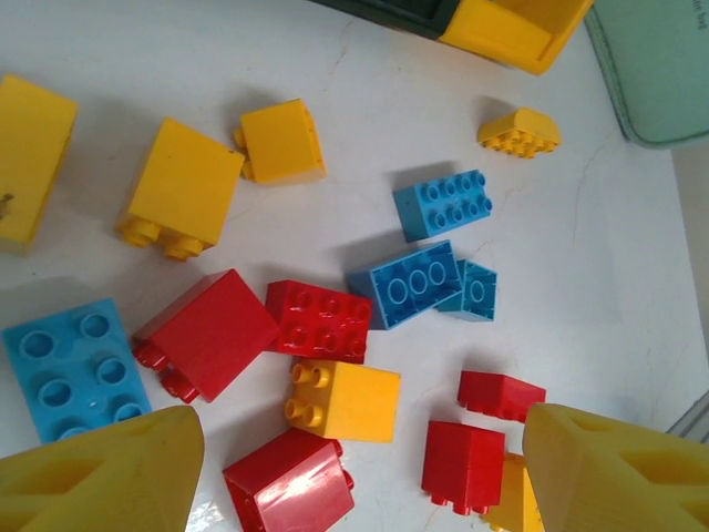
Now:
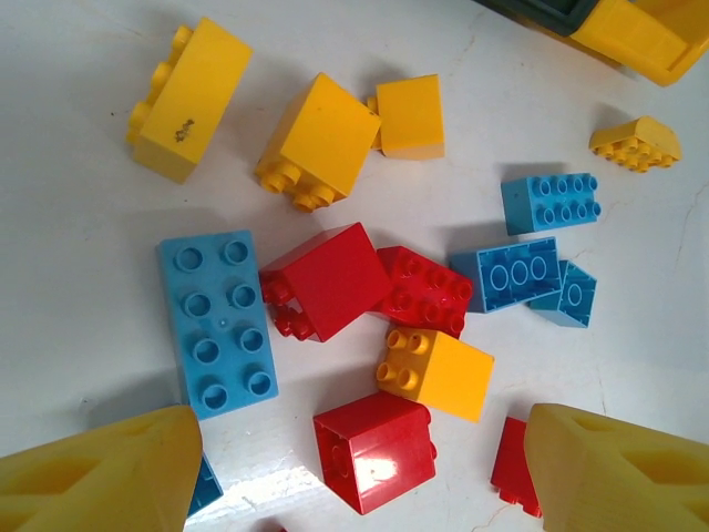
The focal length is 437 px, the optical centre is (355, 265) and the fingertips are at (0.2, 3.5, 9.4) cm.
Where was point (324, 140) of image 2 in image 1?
[179, 189]
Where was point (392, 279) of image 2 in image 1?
[282, 318]
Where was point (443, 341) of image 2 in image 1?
[343, 371]
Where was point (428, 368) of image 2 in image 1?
[331, 401]
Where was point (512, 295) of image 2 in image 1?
[415, 304]
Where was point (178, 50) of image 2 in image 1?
out of view
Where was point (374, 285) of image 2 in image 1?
[260, 331]
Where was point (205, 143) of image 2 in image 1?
[32, 217]
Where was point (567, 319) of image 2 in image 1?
[473, 316]
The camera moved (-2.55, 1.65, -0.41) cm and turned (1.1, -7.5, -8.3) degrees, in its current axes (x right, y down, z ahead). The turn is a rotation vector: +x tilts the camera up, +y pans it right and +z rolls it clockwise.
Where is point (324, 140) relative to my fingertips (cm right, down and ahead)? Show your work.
Match in image 1: (179, 189)
Lens distortion: small
With the camera's turn undone = (179, 189) rotated by (-1.1, 7.5, 8.3) degrees = (254, 181)
Parallax in x = 254 − 324 = -70 px
Pixels from centre = 254 − 355 = -101 px
Depth = (focal length × move right − pixels from centre × move ahead) / parallax = (437 × (-2.55) − (-101) × (-0.41)) / (-70) = (-1114.35 − 41.41) / (-70) = -1155.76 / (-70) = 16.5 cm
Right of the camera = (x − centre x) × depth / focal length = (324 − 355) × 16.5 / 437 = -1.2 cm
Down from the camera = (y − centre y) × depth / focal length = (140 − 265) × 16.5 / 437 = -4.7 cm
Offset = (right, down, depth) − fingertips = (-1.2, -4.7, 16.5) − (0.2, 3.5, 9.4) = (-1.4, -8.2, 7.1) cm
Would closing now pinch that exact spot? no
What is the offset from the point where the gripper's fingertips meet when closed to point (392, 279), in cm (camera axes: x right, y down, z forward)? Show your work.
Match in image 1: (282, 318)
Lens distortion: small
With the camera's turn undone = (282, 318) rotated by (-1.1, 7.5, 8.3) degrees = (332, 319)
Parallax in x = 332 − 392 = -60 px
Pixels from centre = 332 − 355 = -23 px
Depth = (focal length × move right − pixels from centre × move ahead) / parallax = (437 × (-2.55) − (-23) × (-0.41)) / (-60) = (-1114.35 − 9.43) / (-60) = -1123.78 / (-60) = 18.7 cm
Right of the camera = (x − centre x) × depth / focal length = (392 − 355) × 18.7 / 437 = 1.6 cm
Down from the camera = (y − centre y) × depth / focal length = (279 − 265) × 18.7 / 437 = 0.6 cm
Offset = (right, down, depth) − fingertips = (1.6, 0.6, 18.7) − (0.2, 3.5, 9.4) = (1.4, -2.9, 9.3) cm
Would closing now pinch that exact spot? no
